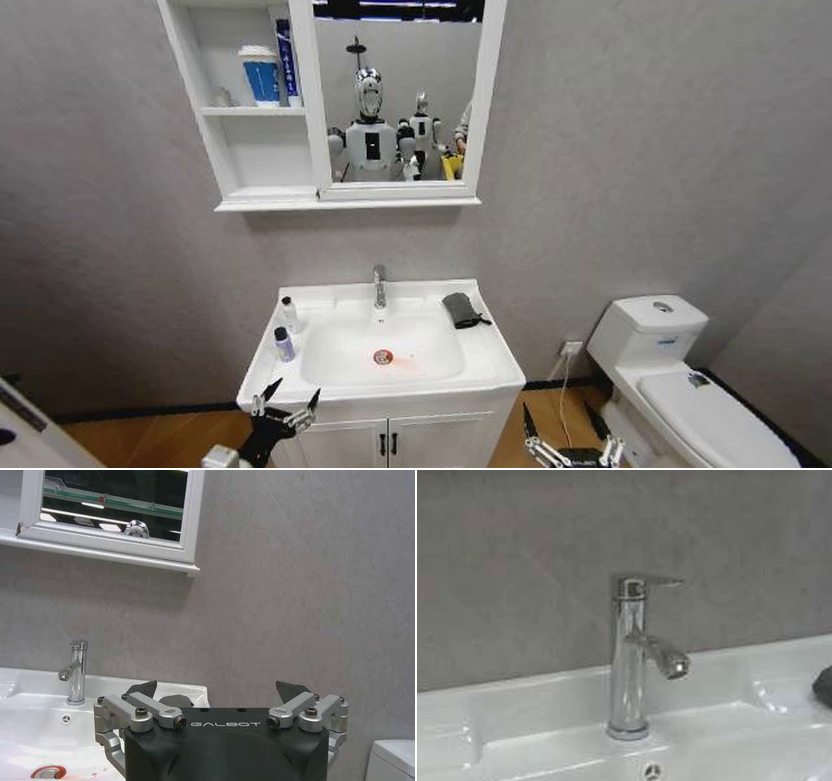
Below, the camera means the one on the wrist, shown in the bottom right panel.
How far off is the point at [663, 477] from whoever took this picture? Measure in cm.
71.5 centimetres
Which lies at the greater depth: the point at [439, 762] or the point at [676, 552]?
the point at [676, 552]
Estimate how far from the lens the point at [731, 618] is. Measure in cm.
79.0 centimetres
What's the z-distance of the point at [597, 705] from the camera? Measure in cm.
69.8 centimetres
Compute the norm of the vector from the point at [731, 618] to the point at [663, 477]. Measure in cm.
20.5 centimetres
